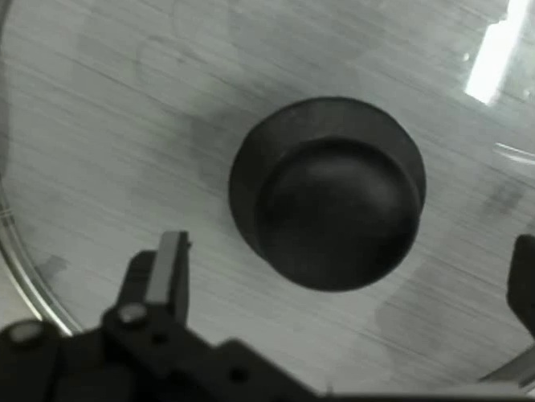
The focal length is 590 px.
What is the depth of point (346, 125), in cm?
17.1
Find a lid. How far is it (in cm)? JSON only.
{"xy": [437, 36], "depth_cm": 19.5}
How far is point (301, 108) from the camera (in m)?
0.181
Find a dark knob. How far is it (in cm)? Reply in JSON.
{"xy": [326, 181], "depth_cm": 16.4}
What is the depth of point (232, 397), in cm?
8.7
